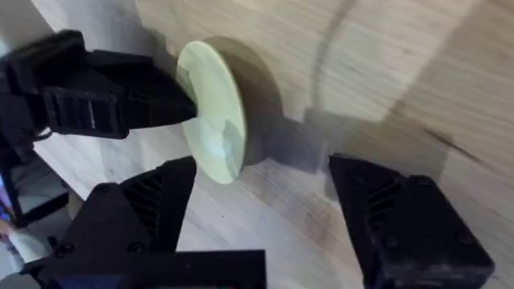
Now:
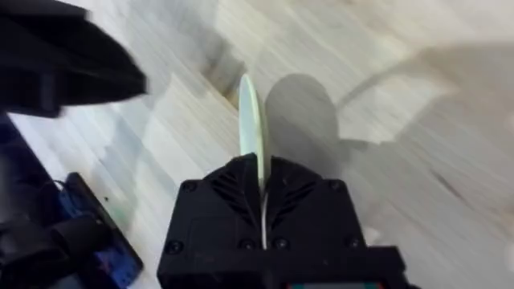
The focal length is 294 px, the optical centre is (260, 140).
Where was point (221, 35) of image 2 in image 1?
[148, 28]
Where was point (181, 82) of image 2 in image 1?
hidden
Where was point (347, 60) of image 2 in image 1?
[276, 12]
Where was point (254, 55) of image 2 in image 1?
[184, 40]
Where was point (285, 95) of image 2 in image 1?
hidden
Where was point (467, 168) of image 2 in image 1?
[472, 116]
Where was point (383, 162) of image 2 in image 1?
[360, 132]
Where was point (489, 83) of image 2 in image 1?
out of view
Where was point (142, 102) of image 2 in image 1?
hidden
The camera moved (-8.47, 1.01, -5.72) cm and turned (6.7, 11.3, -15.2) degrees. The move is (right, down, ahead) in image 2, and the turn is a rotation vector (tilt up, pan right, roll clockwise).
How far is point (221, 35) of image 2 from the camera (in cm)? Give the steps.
Match in image 1: (148, 28)
Lens distortion: small
Corrected for the turn = (148, 28) rotated by (-6.7, -11.3, 15.2) degrees = (115, 24)
Shift in x = 115 - 221 = -106 px
Pixels from centre = 115 - 260 = -145 px
Depth = (focal length * move right - pixels from centre * move ahead) / shift = (294 * (-8.47) - (-145) * (-5.72)) / (-106) = (-2490.18 - 829.4) / (-106) = -3319.58 / (-106) = 31.3 cm
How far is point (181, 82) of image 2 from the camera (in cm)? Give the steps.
Match in image 1: hidden, so can't triangulate
Depth ≈ 35.0 cm
